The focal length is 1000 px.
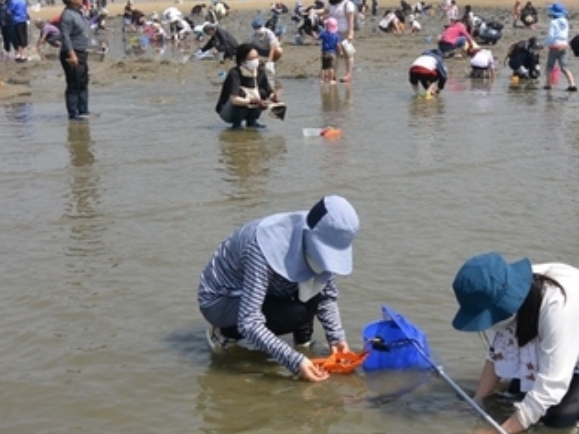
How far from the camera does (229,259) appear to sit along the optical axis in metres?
5.49

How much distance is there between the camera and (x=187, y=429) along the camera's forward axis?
4.93m

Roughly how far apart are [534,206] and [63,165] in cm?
537

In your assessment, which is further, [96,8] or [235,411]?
[96,8]

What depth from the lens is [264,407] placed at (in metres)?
5.14

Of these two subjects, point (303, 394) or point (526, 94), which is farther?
point (526, 94)

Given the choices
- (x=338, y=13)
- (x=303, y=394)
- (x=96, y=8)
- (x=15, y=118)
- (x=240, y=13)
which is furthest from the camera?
(x=240, y=13)

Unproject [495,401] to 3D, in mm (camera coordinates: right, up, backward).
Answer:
(1059, -952, -5056)

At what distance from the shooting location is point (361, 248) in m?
7.78

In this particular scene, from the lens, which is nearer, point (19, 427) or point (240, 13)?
point (19, 427)

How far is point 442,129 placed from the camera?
13337 mm

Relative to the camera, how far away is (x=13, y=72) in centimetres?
2254

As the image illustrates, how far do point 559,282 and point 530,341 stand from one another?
0.34 metres

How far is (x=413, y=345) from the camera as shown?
17.6 feet

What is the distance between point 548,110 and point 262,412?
34.9ft

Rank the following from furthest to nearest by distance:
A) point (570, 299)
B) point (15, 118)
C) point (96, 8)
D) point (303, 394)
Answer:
point (96, 8)
point (15, 118)
point (303, 394)
point (570, 299)

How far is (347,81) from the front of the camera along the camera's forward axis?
62.0 ft

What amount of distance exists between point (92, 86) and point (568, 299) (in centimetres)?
1589

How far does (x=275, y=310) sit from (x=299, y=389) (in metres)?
0.44

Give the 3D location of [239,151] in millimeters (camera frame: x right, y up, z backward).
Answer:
(-597, 790, -12088)

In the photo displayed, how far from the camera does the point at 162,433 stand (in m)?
4.89

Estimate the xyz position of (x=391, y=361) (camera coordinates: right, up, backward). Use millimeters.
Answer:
(560, -797, -5456)

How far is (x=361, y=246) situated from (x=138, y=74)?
47.2 ft
